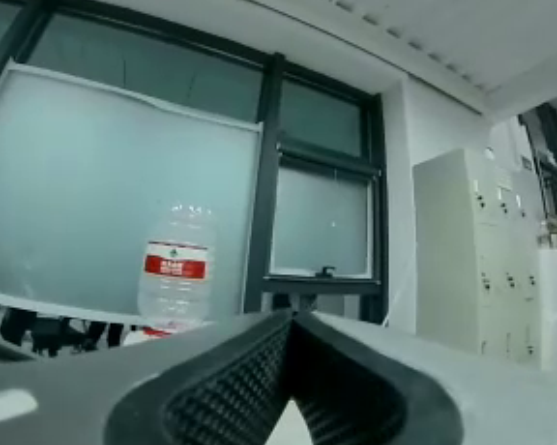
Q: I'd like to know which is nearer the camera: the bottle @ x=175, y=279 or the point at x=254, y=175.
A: the bottle @ x=175, y=279
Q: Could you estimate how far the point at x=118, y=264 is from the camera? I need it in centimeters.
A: 138.3 centimeters
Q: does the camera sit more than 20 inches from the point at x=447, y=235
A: yes
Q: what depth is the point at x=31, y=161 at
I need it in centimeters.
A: 124.7 centimeters
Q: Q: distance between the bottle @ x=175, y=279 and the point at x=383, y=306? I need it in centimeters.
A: 141.6 centimeters
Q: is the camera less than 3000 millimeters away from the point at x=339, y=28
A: yes
